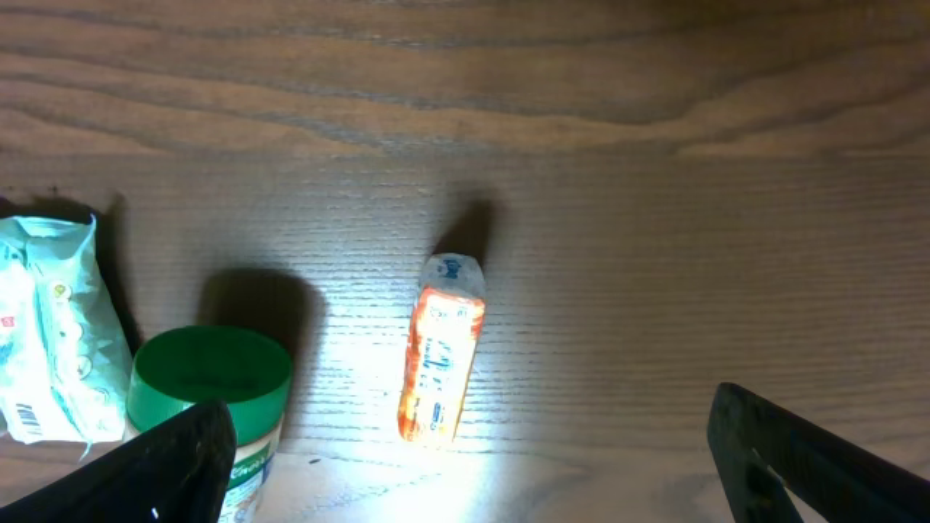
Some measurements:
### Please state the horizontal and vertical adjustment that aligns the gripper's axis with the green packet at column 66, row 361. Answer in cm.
The sideways and vertical offset from the gripper's axis to the green packet at column 66, row 361 is 18.7 cm left and 6.4 cm down.

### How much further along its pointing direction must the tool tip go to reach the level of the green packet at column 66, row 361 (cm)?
The along-axis distance from the fingertips to the green packet at column 66, row 361 works out to 10.7 cm.

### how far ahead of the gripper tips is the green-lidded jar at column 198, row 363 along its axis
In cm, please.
The fingertips would draw even with the green-lidded jar at column 198, row 363 after a forward move of 9.7 cm.

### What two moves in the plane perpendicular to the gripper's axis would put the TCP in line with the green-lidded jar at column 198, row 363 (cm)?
The in-plane displacement from the gripper axis to the green-lidded jar at column 198, row 363 amounts to 11.7 cm left and 5.8 cm down.

